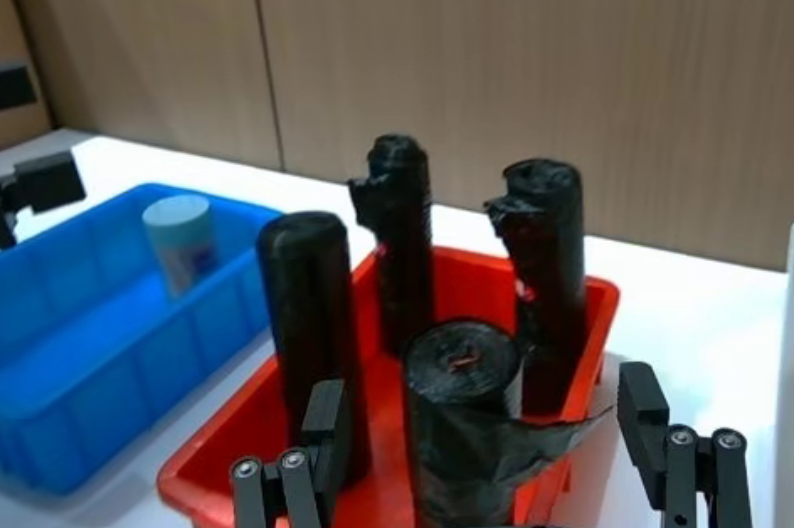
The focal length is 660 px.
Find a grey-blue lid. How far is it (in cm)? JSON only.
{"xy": [177, 221], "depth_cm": 49.7}
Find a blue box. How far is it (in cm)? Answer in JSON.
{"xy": [64, 350], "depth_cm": 49.1}
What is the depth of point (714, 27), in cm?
51.6
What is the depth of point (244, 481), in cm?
12.9
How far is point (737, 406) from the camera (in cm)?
43.4
